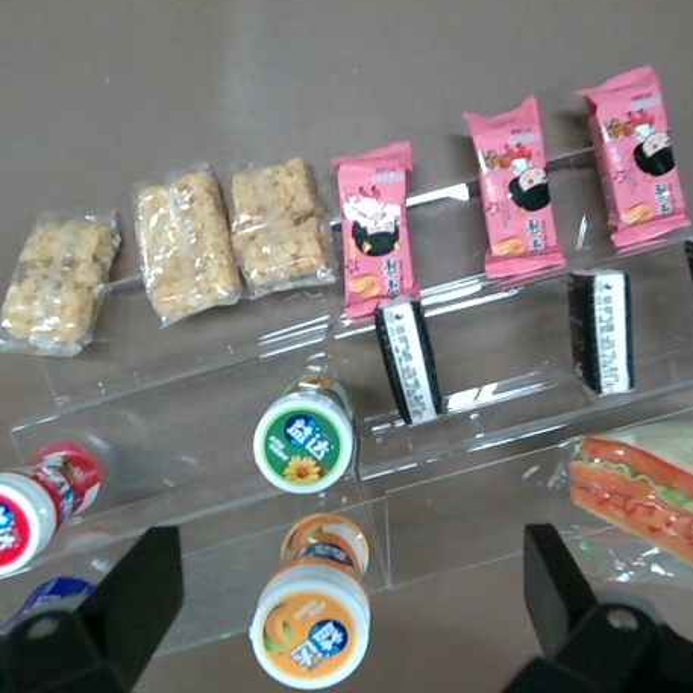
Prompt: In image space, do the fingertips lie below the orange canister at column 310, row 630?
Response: no

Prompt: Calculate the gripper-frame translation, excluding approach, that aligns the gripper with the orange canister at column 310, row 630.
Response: left 3.0cm; down 9.9cm

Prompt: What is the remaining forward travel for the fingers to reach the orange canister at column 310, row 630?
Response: around 10.1cm

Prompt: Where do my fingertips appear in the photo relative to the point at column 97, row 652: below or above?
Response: above

